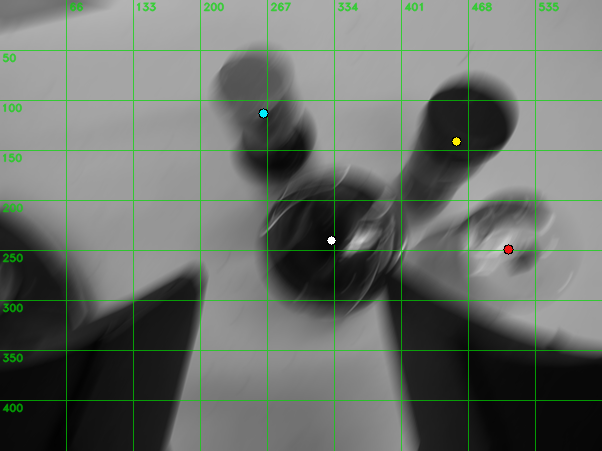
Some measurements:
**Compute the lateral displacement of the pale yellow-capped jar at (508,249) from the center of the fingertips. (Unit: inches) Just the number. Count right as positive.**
+3.6

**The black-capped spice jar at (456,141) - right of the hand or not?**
Yes.

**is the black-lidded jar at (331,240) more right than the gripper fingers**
Yes.

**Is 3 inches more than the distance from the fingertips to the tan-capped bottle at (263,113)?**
Yes.

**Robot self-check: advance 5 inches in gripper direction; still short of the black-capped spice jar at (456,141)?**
No.

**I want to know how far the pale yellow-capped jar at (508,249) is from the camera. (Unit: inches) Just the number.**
6.0

